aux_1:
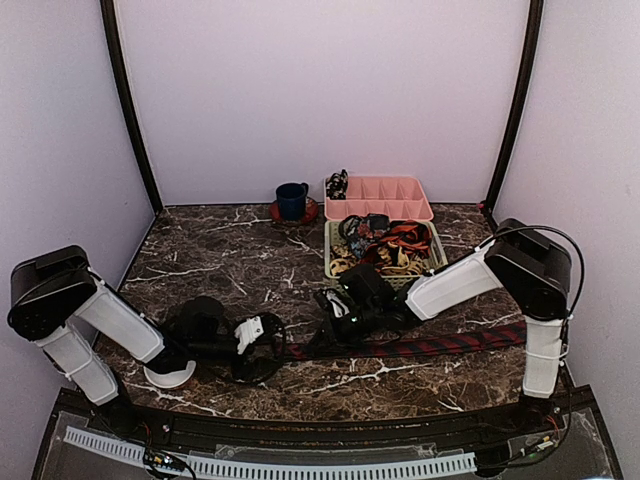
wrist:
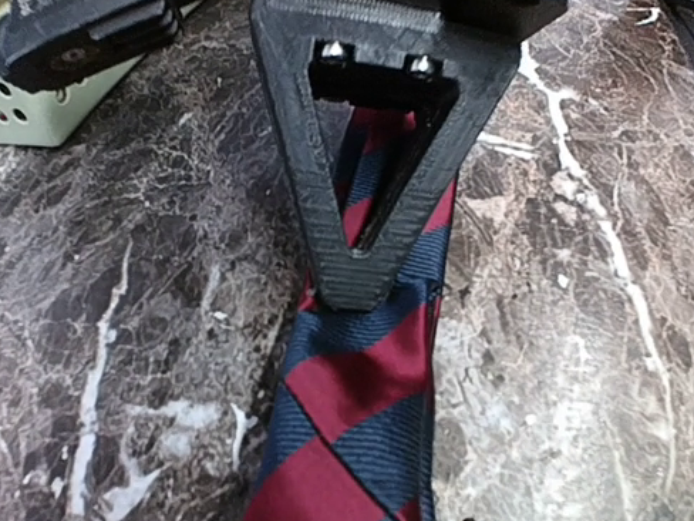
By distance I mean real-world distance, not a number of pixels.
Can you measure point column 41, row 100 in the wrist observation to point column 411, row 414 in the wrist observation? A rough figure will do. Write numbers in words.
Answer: Nineteen centimetres.
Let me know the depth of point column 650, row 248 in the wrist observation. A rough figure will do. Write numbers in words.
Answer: Fifteen centimetres.
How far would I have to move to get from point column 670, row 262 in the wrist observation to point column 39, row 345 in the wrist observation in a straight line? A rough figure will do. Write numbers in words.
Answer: Twenty-two centimetres.
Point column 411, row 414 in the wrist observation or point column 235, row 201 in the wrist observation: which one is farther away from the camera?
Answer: Point column 235, row 201 in the wrist observation.
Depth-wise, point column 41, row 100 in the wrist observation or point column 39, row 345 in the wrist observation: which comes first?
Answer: Point column 39, row 345 in the wrist observation.
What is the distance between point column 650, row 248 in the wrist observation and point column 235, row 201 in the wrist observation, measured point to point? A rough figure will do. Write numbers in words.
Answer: Fifteen centimetres.
